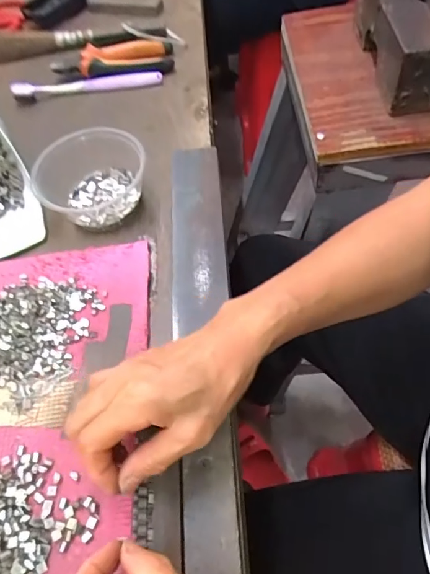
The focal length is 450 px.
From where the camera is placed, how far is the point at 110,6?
664 millimetres

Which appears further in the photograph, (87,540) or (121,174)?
(121,174)

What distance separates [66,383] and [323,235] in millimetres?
419

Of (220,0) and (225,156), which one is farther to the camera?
(225,156)

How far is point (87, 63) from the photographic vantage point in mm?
570

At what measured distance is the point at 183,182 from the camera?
0.469m

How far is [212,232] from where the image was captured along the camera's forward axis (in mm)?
428

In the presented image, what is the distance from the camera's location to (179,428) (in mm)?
270

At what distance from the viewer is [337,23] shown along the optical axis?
0.662m

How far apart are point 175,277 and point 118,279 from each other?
50 mm

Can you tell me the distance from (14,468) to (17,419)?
38 mm

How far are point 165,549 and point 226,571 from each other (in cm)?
4.3

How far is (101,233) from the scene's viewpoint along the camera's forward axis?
1.476 ft

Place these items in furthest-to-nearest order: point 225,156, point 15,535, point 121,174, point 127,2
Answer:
point 225,156 → point 127,2 → point 121,174 → point 15,535

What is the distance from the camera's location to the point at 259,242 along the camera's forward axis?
64.3cm

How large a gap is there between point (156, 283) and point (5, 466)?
18.5cm

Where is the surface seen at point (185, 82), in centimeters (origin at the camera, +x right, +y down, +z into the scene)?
(-3.6, -25.2, 56.6)

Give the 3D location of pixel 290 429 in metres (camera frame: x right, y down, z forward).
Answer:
(0.171, 0.324, 1.025)

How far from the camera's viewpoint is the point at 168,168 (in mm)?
480

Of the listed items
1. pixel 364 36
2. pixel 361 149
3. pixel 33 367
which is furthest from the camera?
pixel 364 36

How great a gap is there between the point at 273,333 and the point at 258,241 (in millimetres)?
361

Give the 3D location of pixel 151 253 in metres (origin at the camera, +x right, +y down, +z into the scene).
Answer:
(-0.060, -0.031, 0.428)

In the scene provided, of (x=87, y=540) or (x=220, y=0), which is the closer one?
(x=87, y=540)
